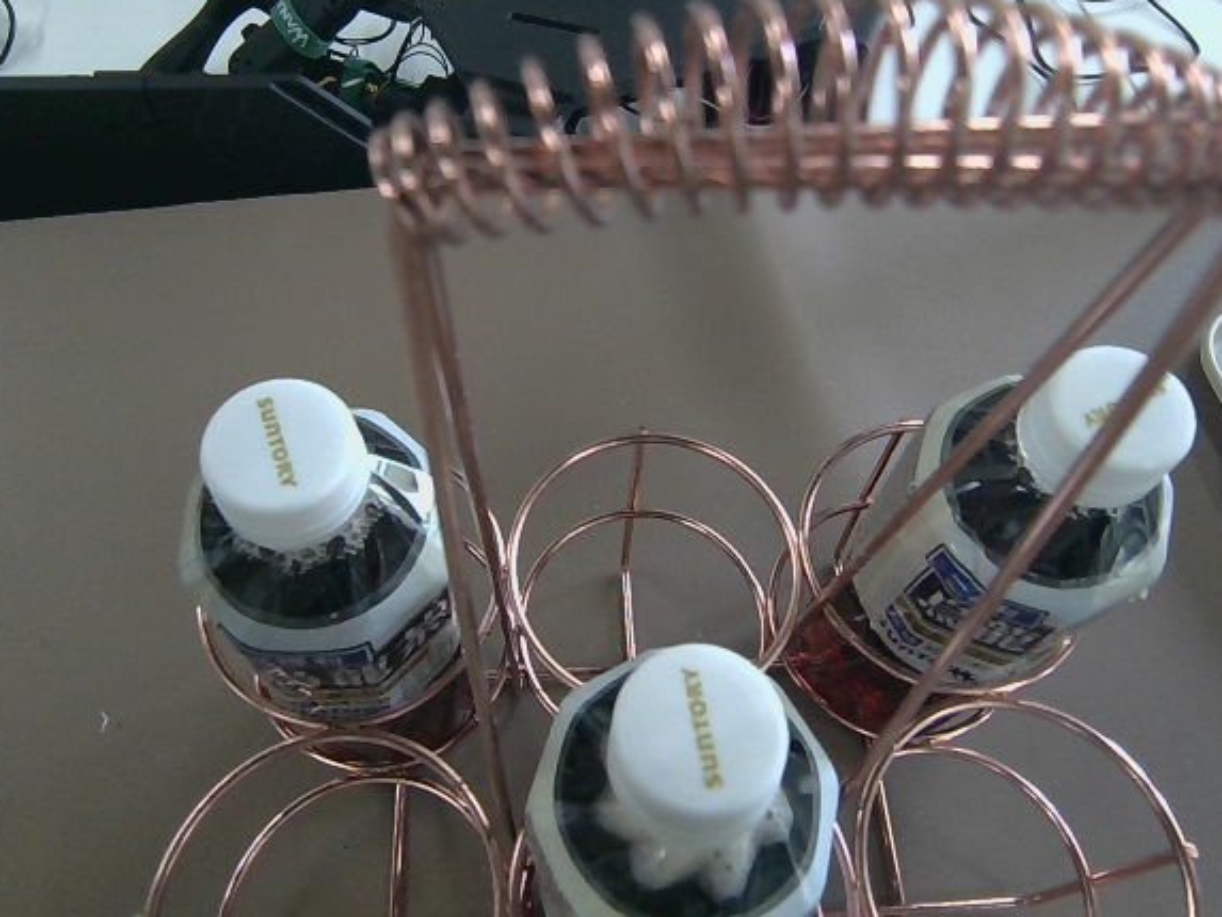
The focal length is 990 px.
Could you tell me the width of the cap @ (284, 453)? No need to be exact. I'd say 0.03 meters.
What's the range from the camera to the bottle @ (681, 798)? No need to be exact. Depth: 0.16 meters.
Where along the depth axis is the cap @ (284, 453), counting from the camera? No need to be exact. It's 0.19 meters away.
